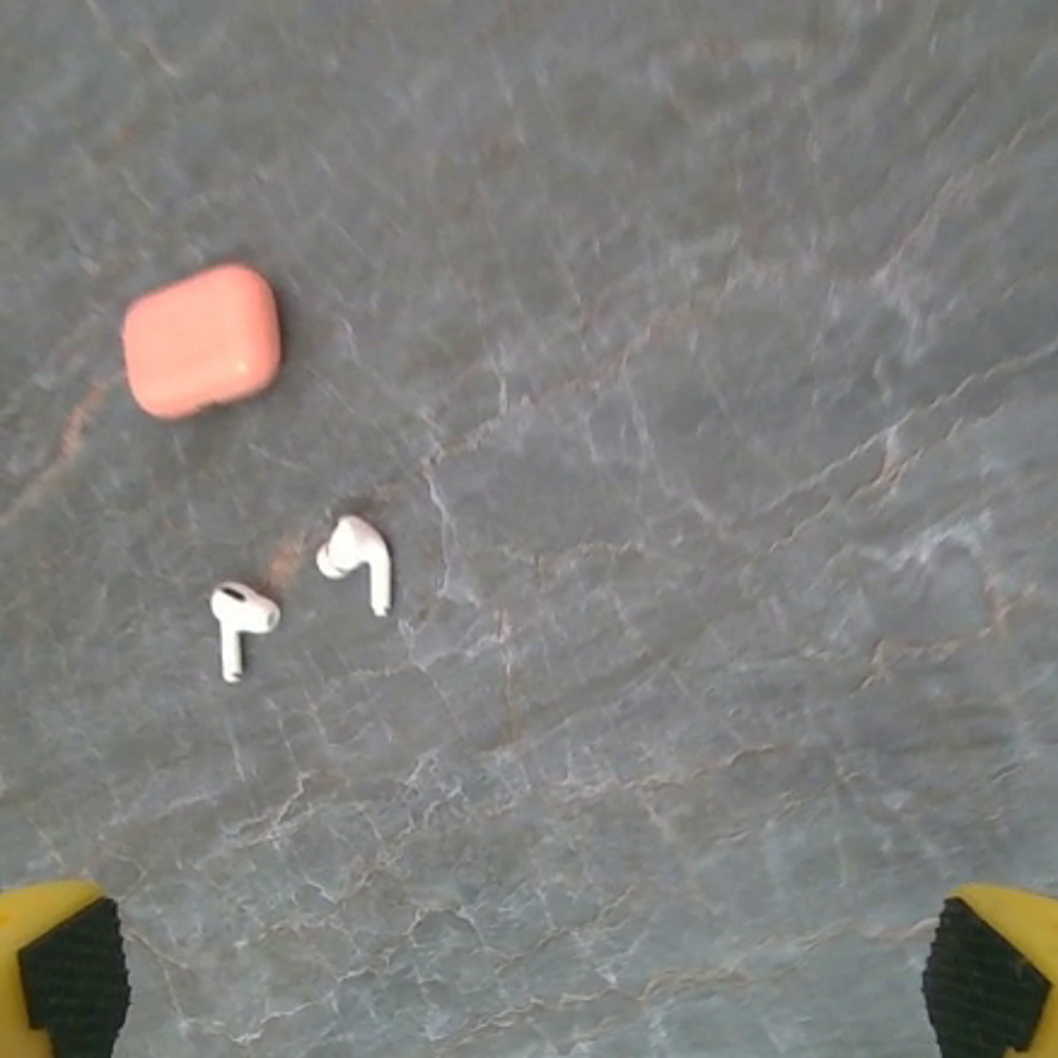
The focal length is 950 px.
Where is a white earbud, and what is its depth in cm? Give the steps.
Position in the image: (353, 544)
Edge pixels: (329, 536), (391, 584)
Apparent size = √((391 - 329)² + (584 - 536)²) = 78 px
Actual size ≈ 2.5 cm
Distance = focal length × actual size / apparent size = 950 × 2.5 / 78 = 30.4 cm
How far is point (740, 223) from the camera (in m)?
0.27
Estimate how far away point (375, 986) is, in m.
0.30
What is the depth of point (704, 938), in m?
0.26
